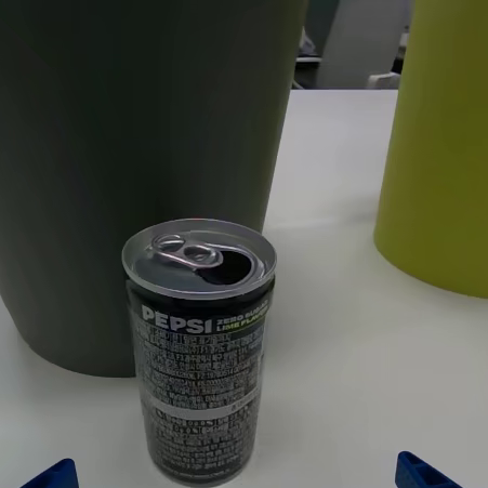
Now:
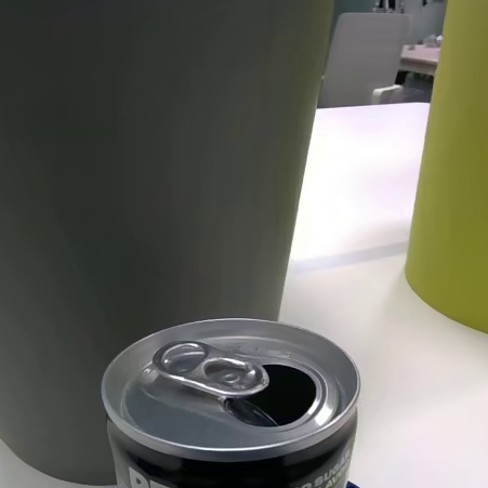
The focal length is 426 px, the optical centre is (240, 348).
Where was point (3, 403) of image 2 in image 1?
[38, 299]
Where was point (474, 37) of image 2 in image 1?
[431, 31]
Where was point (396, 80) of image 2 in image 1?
[393, 68]
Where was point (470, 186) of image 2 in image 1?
[425, 158]
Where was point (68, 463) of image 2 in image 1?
[85, 356]
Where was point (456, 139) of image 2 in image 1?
[415, 117]
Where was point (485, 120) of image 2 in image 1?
[437, 102]
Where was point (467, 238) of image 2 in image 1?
[422, 203]
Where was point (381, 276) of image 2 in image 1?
[353, 238]
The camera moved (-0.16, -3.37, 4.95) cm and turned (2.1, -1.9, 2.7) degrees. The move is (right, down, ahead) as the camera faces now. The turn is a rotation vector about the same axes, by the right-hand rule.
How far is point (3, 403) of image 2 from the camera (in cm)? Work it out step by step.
Match in image 1: (38, 299)
Lens distortion: small
Without the rotation = (38, 299) rotated by (-2.1, 1.9, -2.7) degrees = (54, 324)
Disparity in y = 324 − 403 = -79 px
Pixels from centre = 324 − 348 = -24 px
Depth = (focal length × move down − pixels from centre × move ahead) ÷ disparity = (426 × (-3.37) − (-24) × 4.95) ÷ (-79) = (-1435.62 − (-118.8)) ÷ (-79) = -1316.82 ÷ (-79) = 16.7 cm
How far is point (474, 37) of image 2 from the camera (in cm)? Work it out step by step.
Match in image 1: (431, 31)
Lens distortion: small
Without the rotation = (431, 31) rotated by (-2.1, 1.9, -2.7) degrees = (428, 41)
Disparity in x = 428 − 474 = -46 px
Pixels from centre = 428 − 240 = 188 px
Depth = (focal length × move right − pixels from centre × move ahead) ÷ disparity = (426 × (-0.16) − 188 × 4.95) ÷ (-46) = (-68.16 − 930.6) ÷ (-46) = -998.76 ÷ (-46) = 21.7 cm
